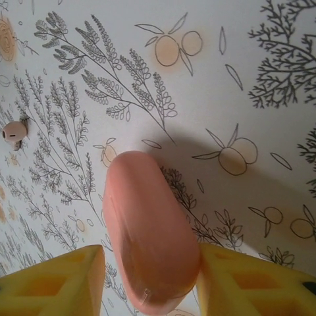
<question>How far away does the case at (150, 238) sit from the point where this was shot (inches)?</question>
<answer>3.3 in</answer>
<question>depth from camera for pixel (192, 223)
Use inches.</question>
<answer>4.4 in</answer>
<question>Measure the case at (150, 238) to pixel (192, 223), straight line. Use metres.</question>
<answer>0.035 m</answer>
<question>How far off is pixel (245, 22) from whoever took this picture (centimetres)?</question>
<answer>7.8 cm</answer>
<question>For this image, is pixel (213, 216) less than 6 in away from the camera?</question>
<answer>yes</answer>
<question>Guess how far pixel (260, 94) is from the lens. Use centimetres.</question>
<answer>8.1 cm</answer>
